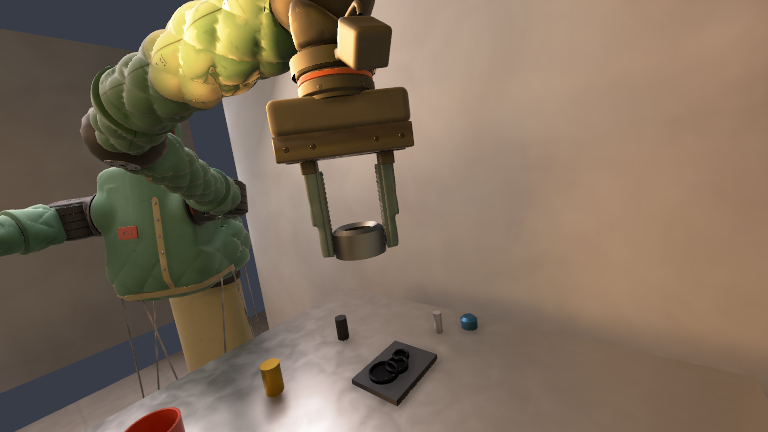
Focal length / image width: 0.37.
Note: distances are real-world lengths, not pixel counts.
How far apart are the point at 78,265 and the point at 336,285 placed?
8.401ft

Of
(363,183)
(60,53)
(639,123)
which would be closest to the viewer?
(639,123)

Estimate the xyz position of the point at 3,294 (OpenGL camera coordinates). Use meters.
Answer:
(-2.921, -0.603, -2.327)

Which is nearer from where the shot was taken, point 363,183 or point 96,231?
point 96,231

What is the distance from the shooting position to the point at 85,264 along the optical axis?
2678mm

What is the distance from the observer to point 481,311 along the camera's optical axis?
1.198m

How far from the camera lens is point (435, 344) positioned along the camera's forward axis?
29.70 inches

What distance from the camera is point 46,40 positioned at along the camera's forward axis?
8.162ft

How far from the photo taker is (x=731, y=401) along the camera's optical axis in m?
0.501

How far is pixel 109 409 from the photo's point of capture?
6.522ft

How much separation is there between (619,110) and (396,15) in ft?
2.727

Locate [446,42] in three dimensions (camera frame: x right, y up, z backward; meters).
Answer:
(0.219, 0.608, -1.061)

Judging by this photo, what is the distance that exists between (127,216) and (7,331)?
265.5 centimetres

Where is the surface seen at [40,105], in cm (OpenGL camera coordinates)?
(-279.4, 89.9, -246.5)

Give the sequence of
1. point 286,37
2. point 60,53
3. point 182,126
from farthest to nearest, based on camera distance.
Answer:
point 182,126, point 60,53, point 286,37

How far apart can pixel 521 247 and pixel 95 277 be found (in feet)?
11.583

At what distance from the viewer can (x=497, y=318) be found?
116.2 centimetres

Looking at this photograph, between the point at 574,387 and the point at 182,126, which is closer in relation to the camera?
the point at 574,387

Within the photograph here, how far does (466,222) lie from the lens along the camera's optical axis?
1158 millimetres

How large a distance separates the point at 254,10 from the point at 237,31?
26mm

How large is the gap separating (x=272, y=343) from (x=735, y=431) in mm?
930

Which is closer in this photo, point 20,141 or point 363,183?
point 363,183

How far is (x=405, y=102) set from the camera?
240 millimetres
